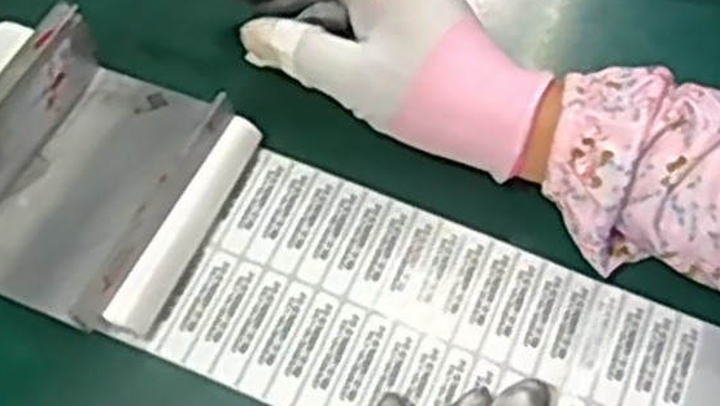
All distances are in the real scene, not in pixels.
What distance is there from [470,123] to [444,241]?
5.6 cm

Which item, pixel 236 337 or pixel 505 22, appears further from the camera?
pixel 505 22

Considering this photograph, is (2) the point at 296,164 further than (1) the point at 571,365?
Yes

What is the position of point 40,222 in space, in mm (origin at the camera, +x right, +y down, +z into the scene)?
(-132, 8, 447)

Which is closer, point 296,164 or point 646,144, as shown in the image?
point 646,144

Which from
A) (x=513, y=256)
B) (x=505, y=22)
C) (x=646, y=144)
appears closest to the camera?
(x=646, y=144)

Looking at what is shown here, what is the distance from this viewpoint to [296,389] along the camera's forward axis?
1.403 feet

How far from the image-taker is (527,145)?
0.423 meters

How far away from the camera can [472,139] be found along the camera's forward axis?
1.420 feet

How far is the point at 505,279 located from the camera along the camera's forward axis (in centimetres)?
44.7

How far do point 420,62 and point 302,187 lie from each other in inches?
3.24

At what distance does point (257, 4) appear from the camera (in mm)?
499

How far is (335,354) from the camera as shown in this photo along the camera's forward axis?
1.425ft

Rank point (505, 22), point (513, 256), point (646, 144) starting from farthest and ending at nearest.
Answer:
point (505, 22) > point (513, 256) > point (646, 144)

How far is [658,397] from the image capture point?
0.421 meters

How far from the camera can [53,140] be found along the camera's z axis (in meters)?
0.473

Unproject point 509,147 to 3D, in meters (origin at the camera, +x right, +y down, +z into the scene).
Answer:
(0.061, -0.023, 0.425)

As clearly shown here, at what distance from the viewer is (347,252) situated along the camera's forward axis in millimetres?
453

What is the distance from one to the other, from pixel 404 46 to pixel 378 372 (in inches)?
5.28

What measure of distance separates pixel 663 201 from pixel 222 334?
0.187 m

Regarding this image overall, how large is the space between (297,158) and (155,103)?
0.068m

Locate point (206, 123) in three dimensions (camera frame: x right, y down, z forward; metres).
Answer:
(-0.065, -0.034, 0.452)

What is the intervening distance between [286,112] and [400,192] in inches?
2.52
